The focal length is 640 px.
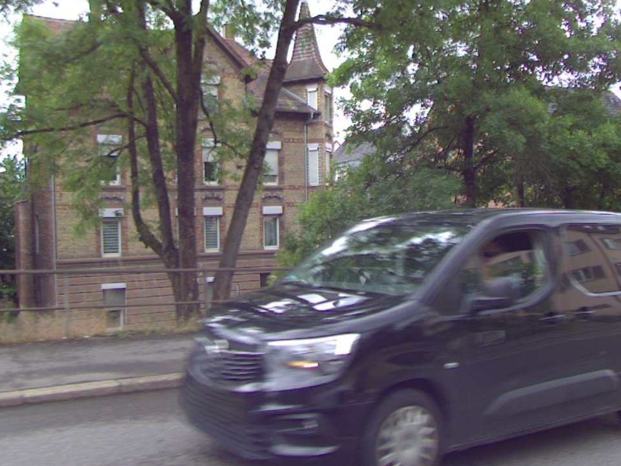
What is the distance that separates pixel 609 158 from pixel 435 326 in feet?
47.2

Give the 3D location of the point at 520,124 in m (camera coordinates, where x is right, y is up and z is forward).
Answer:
(4.66, 2.34, 14.80)

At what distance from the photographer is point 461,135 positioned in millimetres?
19352

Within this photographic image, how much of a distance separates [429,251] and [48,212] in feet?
86.6

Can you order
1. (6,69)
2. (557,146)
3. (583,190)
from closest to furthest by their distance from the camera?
(6,69) → (557,146) → (583,190)

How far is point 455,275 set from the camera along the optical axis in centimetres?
638

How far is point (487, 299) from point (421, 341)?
63cm

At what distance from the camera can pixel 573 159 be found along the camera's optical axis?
17269 mm

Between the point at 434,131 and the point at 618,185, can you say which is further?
the point at 434,131

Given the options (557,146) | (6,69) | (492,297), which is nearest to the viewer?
(492,297)

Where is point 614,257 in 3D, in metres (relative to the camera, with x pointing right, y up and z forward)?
(2.76, -0.22, 6.12)

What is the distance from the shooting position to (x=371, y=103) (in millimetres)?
18435

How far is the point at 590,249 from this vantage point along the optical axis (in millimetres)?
5101

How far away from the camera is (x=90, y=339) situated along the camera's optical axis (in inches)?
308

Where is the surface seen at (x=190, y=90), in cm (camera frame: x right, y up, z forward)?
(-247, 281, 1291)

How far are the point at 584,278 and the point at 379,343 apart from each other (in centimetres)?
185

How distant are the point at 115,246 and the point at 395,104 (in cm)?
1633

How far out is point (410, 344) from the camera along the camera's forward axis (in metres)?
4.03

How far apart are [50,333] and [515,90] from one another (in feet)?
35.8

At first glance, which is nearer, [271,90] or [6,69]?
[6,69]

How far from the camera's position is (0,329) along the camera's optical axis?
7.67m

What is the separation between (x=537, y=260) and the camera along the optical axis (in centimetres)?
535

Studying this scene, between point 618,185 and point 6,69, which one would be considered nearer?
point 6,69
